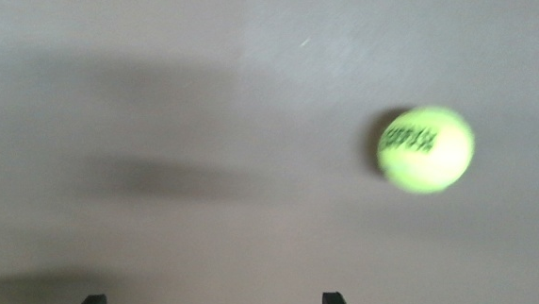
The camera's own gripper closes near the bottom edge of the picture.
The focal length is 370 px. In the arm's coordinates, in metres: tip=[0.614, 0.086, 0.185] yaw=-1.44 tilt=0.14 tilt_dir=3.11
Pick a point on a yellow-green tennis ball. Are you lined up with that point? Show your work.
Yellow-green tennis ball: pixel (427, 146)
Going straight down, the gripper lands at: (230, 181)
Offset right in the picture ≈ 0.151 m
Offset up in the picture ≈ 0.044 m
Picture right, in the arm's axes = (cos(yaw), sin(yaw)) = (cos(-1.44), sin(-1.44)) = (0.130, -0.991)
Picture up, in the arm's axes = (-sin(yaw), cos(yaw)) = (0.991, 0.130)
Move = offset right × picture right + offset up × picture up = 0.151 × (0.130, -0.991) + 0.044 × (0.991, 0.130) = (0.063, -0.144) m
New position = tip + move = (0.614, 0.086) + (0.063, -0.144) = (0.677, -0.058) m
Distance to move = √(0.063² + (-0.144)²) = 0.157 m
Lined up (within 0.02 m)? 0.157 ≥ 0.02, so no
